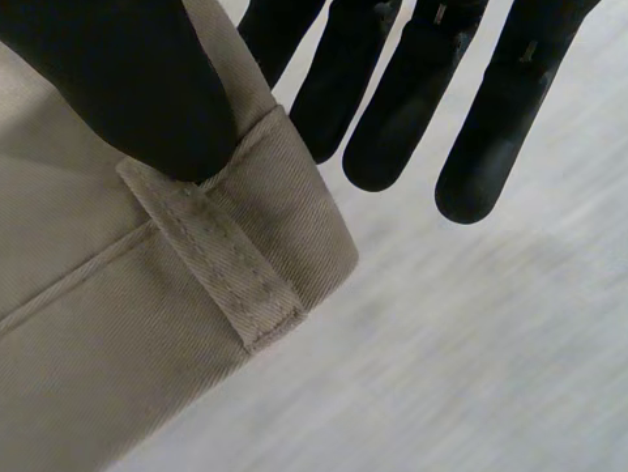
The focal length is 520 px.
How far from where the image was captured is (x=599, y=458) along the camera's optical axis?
50.9 centimetres

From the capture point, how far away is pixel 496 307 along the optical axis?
1.784 feet

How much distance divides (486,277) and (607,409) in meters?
0.169

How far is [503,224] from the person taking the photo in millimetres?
561

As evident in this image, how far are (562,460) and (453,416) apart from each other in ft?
0.356

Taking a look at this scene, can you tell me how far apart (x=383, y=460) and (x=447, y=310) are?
0.536 ft

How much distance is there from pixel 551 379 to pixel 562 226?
15.9cm

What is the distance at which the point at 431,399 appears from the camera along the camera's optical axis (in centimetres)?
53.2

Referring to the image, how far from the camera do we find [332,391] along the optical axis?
0.542m

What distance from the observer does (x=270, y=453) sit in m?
0.537

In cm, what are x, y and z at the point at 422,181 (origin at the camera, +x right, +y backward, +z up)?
(12.2, -57.8, 6.2)

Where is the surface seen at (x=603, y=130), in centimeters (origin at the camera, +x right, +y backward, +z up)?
(32.6, -57.2, 11.9)

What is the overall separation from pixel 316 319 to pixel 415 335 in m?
0.105

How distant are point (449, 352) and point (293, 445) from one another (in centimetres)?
18.6

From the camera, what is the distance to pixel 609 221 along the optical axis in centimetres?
55.1

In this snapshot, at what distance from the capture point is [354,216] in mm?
580

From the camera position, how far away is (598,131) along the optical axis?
572 mm

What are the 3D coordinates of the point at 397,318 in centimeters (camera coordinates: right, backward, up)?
(8.8, -55.0, -8.6)
